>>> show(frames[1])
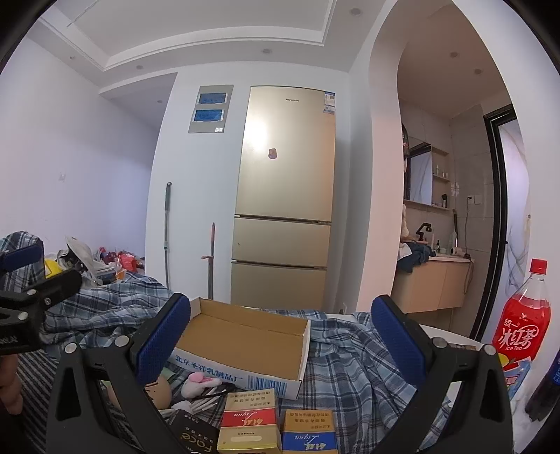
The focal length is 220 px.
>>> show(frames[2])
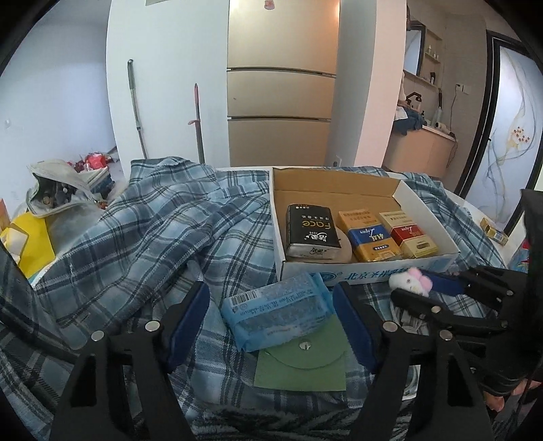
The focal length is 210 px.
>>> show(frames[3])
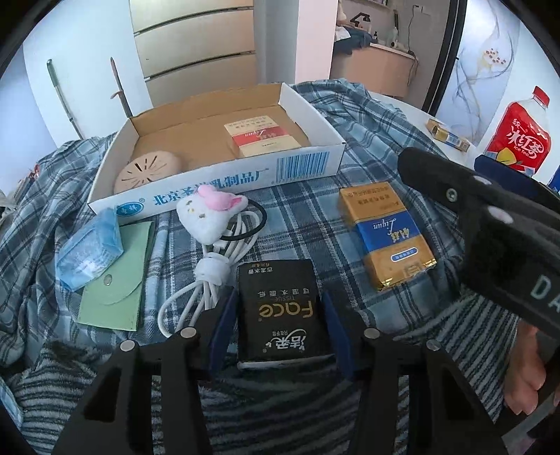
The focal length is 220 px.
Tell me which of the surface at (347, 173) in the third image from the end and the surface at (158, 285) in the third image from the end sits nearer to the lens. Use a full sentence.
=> The surface at (347, 173) in the third image from the end and the surface at (158, 285) in the third image from the end differ in depth, and the closer of them is the surface at (158, 285) in the third image from the end.
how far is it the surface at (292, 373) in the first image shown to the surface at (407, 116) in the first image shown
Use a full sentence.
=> The distance separating the surface at (292, 373) in the first image shown and the surface at (407, 116) in the first image shown is roughly 224.0 cm.
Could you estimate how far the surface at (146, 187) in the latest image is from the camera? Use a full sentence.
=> The surface at (146, 187) in the latest image is at a depth of 14.5 cm.
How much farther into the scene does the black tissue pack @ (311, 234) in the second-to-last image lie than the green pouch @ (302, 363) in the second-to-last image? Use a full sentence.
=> Subtracting the depth of the green pouch @ (302, 363) in the second-to-last image from that of the black tissue pack @ (311, 234) in the second-to-last image gives 6.1 cm.
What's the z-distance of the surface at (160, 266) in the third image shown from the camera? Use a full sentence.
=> The range from the camera to the surface at (160, 266) in the third image shown is 14.7 cm.
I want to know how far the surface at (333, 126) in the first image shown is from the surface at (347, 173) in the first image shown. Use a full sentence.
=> The vector from the surface at (333, 126) in the first image shown to the surface at (347, 173) in the first image shown has a length of 60.8 cm.
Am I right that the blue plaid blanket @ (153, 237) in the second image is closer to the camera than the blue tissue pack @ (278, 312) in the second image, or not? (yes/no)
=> No
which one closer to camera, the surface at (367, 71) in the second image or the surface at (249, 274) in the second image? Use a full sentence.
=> Of the surface at (249, 274) in the second image and the surface at (367, 71) in the second image, the one nearer the lens is the surface at (249, 274) in the second image.
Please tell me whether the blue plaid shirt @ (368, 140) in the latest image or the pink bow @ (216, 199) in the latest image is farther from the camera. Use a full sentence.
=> Of the two, the blue plaid shirt @ (368, 140) in the latest image and the pink bow @ (216, 199) in the latest image, the farther is the blue plaid shirt.
